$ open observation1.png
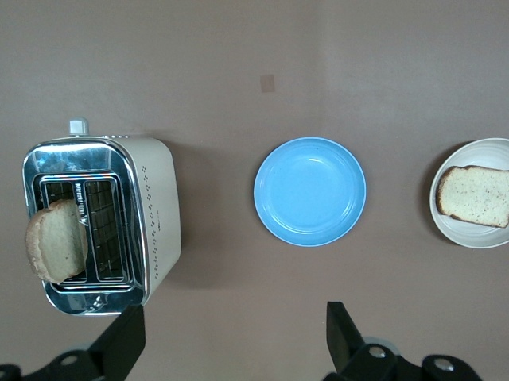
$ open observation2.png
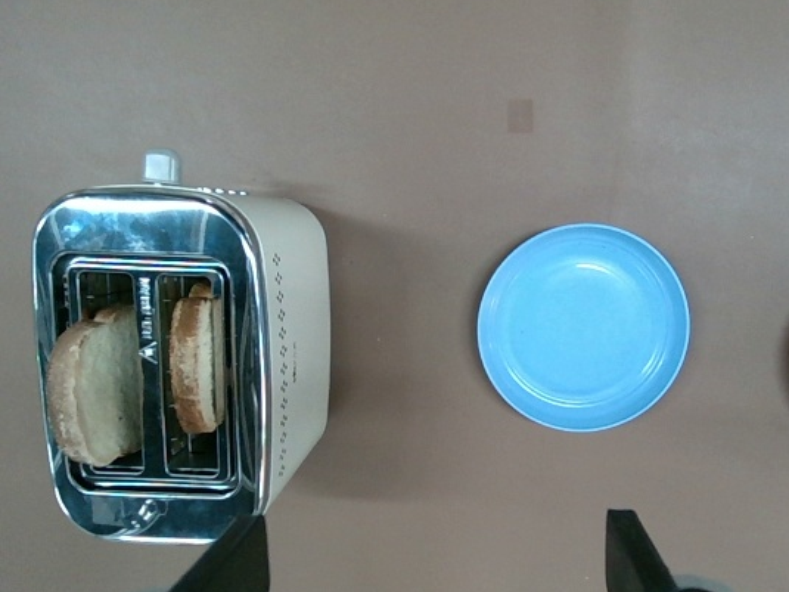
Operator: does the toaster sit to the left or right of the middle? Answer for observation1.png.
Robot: left
